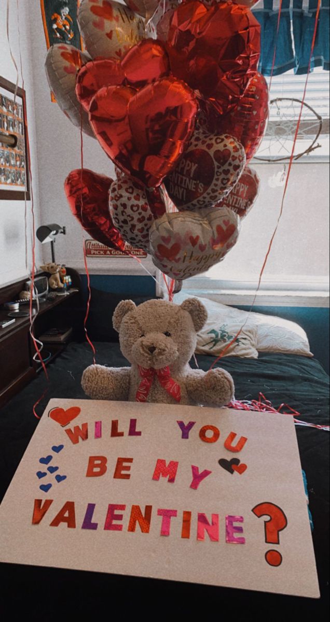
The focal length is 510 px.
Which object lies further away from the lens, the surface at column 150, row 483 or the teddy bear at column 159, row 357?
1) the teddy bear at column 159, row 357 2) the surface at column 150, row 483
1
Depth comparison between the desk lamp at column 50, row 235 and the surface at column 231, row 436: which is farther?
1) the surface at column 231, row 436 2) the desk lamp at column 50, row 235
2
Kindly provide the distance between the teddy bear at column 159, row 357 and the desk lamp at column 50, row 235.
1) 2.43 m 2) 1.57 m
1
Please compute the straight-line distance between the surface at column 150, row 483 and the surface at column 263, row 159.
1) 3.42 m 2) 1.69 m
1
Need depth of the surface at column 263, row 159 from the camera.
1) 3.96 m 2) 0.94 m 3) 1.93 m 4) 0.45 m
1
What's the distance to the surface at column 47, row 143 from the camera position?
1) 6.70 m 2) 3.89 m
2
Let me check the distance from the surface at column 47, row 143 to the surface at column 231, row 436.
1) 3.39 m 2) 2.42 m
1
